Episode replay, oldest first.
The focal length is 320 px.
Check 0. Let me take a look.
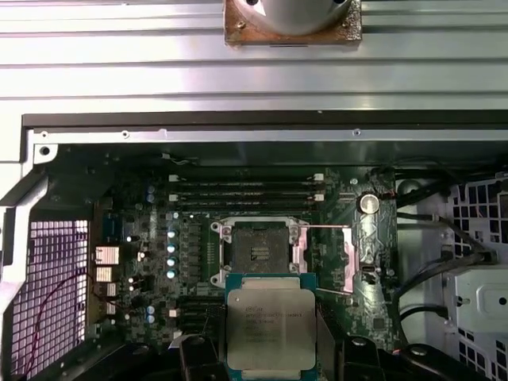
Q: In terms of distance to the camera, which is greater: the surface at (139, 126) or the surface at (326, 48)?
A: The surface at (326, 48).
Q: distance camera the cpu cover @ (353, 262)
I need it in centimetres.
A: Approx. 32.5 centimeters.
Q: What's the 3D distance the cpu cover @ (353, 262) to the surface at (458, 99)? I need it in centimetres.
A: Approx. 22.1 centimeters.
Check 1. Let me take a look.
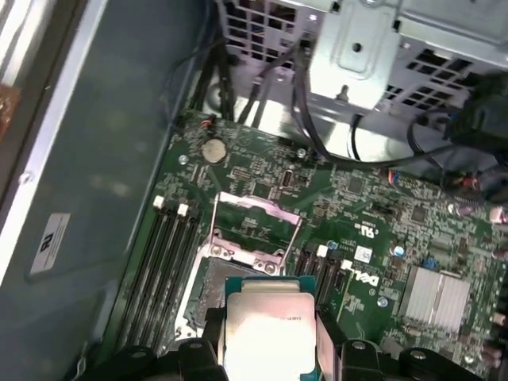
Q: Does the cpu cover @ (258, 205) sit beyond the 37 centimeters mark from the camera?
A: No.
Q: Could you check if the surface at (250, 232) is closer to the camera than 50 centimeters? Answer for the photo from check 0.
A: Yes.
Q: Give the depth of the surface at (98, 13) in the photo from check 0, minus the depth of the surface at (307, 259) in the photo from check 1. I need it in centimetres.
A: 11.2 centimeters.
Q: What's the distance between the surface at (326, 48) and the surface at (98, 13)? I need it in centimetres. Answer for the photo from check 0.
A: Approx. 27.1 centimeters.
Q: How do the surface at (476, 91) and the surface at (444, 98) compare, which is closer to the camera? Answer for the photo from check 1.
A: The surface at (476, 91).
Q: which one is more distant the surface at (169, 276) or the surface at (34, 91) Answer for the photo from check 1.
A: The surface at (169, 276).
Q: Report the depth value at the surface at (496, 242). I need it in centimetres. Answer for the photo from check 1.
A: Approx. 26.2 centimeters.
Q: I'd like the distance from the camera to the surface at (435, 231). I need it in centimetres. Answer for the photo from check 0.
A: Approx. 34.0 centimeters.
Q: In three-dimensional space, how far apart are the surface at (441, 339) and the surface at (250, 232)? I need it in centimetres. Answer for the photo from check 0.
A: Approx. 23.4 centimeters.
